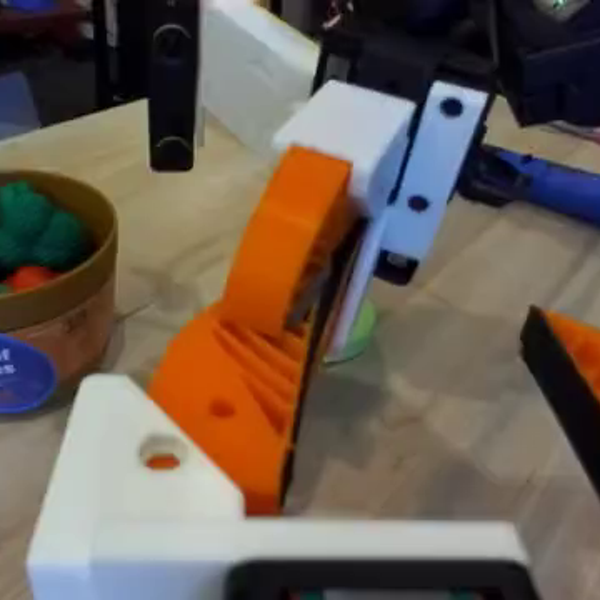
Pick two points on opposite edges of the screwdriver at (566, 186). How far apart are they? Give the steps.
Actual size ≈ 4.4 cm
Endpoints: (561, 212), (571, 169)
Size in pixels = √((571 - 561)² + (212 - 169)²) = 44 px
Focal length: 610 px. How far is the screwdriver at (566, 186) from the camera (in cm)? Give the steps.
Depth = focal length × actual size / size in pixels = 610 × 4.4 / 44 = 61.0 cm
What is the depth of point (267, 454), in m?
0.111
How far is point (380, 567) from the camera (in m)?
0.080
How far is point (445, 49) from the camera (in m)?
0.217
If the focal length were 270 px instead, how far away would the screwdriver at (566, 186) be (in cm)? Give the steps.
Depth = focal length × actual size / size in pixels = 270 × 4.4 / 44 = 27.0 cm
